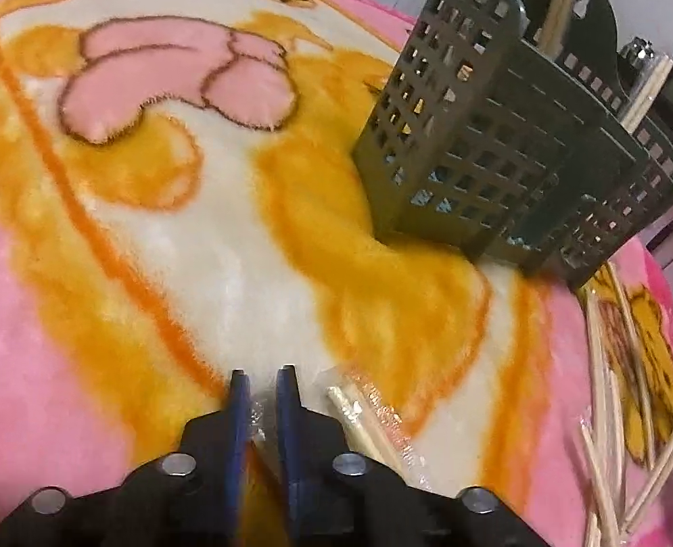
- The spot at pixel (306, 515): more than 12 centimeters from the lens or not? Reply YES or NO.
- NO.
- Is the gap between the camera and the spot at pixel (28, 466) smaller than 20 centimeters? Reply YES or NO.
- YES.
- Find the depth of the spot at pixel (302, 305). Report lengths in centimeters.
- Approx. 14.7 centimeters.
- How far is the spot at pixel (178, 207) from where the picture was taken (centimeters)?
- Approx. 14.8 centimeters.
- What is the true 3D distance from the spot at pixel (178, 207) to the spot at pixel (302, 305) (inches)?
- Approx. 2.3 inches.
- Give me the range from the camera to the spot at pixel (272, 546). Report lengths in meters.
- Approx. 0.095 meters.
